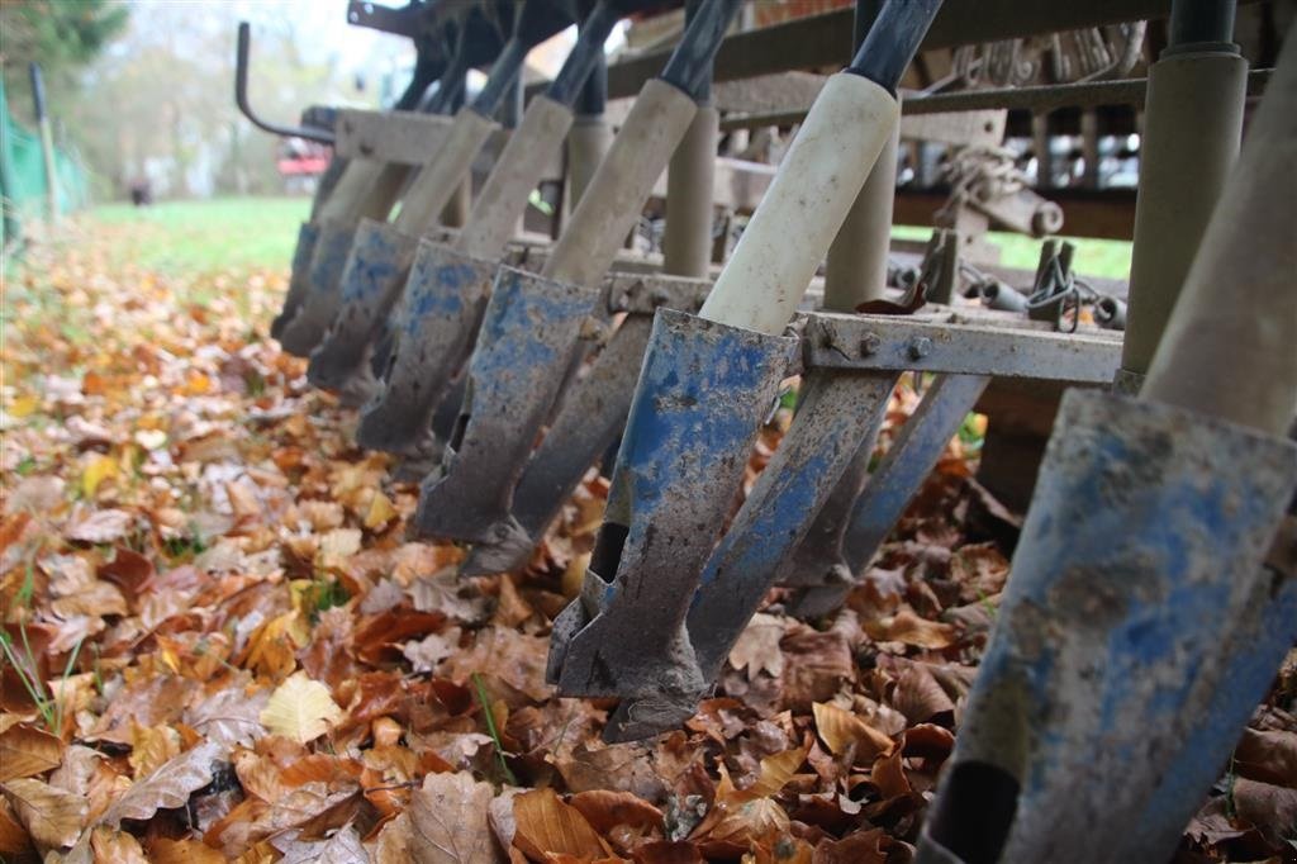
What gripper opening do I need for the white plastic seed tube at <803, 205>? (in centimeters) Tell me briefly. About 3.8 cm.
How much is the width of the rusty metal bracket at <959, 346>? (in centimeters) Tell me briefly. Around 3.2 cm, I'd say.
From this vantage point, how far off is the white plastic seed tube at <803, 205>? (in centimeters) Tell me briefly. 74.4 cm or so.
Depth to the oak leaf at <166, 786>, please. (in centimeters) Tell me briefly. About 81.4 cm from the camera.
